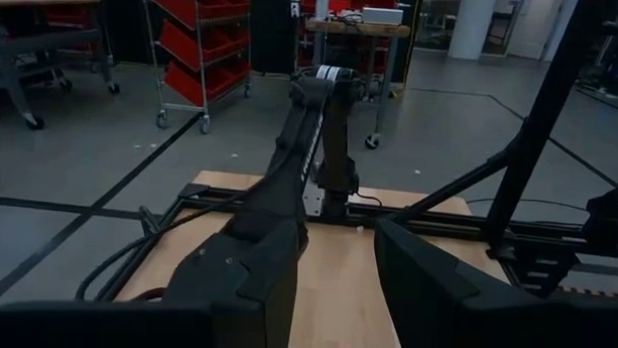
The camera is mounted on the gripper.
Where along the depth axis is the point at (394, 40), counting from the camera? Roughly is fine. 106 in
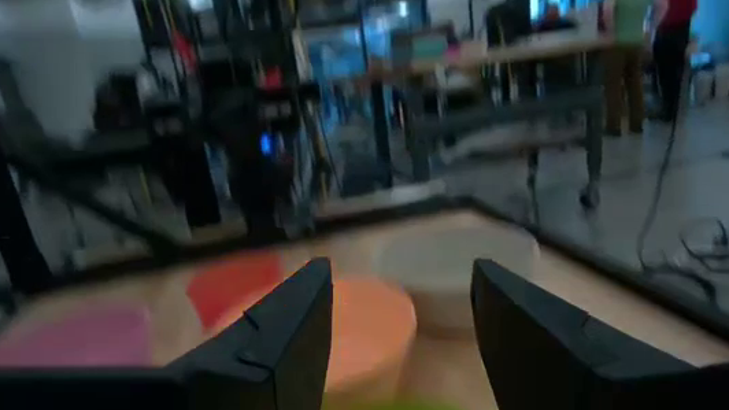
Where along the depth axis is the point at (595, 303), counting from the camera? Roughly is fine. 18 in
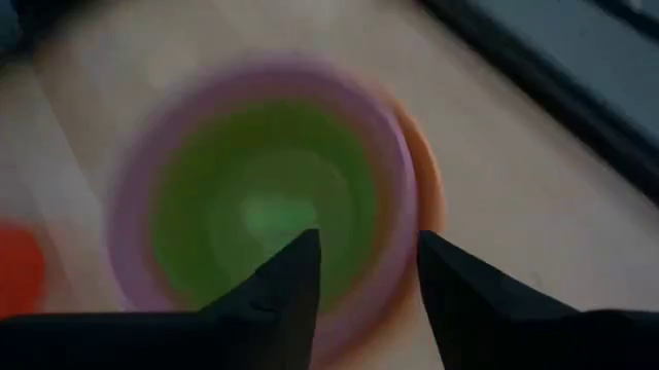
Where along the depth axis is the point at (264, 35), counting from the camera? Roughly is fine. 12 in
